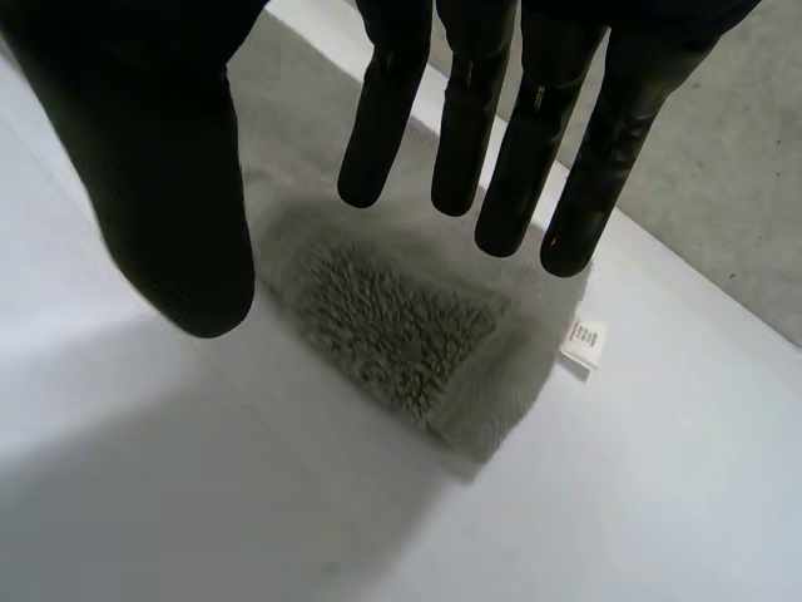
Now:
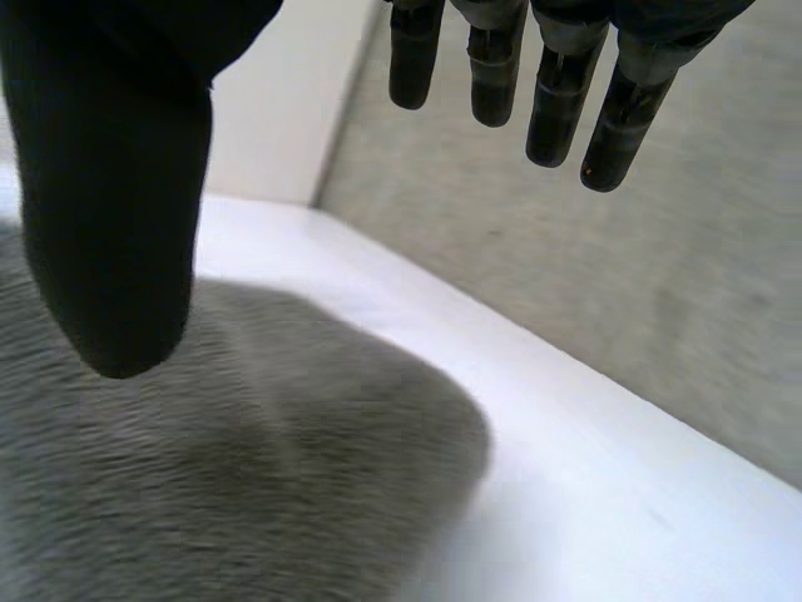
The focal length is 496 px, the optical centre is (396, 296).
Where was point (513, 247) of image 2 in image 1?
out of view
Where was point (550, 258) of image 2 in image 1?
out of view
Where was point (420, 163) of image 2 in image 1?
out of view
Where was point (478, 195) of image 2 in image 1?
out of view
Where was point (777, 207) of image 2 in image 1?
out of view
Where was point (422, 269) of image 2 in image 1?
out of view
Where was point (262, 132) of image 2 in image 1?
out of view
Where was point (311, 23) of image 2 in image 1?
out of view
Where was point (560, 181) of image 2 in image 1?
out of view
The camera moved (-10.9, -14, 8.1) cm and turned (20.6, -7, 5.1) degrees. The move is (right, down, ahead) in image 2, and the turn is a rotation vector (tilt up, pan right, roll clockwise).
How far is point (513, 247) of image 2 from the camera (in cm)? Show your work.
In image 1: out of view, so can't triangulate
Depth ≈ 66.8 cm
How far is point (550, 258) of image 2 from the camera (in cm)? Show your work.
In image 1: out of view, so can't triangulate
Depth ≈ 63.5 cm
